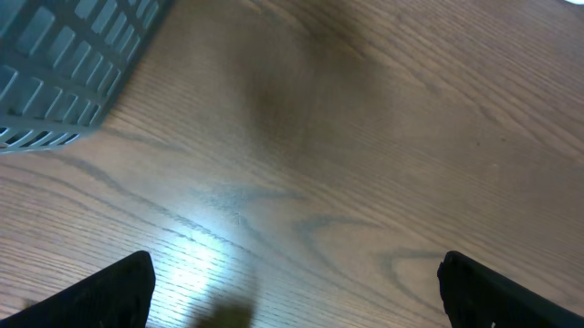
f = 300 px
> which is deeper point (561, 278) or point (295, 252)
Point (561, 278).
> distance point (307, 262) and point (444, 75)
292 mm.
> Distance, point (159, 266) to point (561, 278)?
518 mm.
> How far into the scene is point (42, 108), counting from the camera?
194 mm.
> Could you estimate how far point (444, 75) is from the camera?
378 mm.
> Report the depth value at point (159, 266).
322 mm.
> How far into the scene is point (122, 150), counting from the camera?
318 mm.
